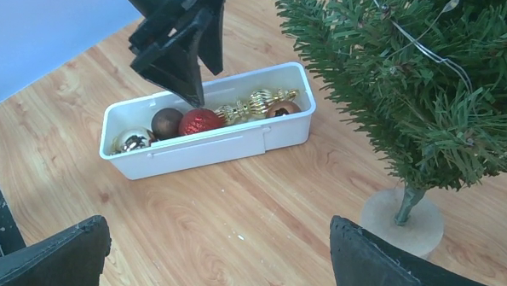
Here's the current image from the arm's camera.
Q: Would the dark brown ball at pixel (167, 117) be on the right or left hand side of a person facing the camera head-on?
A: right
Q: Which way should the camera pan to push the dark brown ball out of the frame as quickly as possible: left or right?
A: right
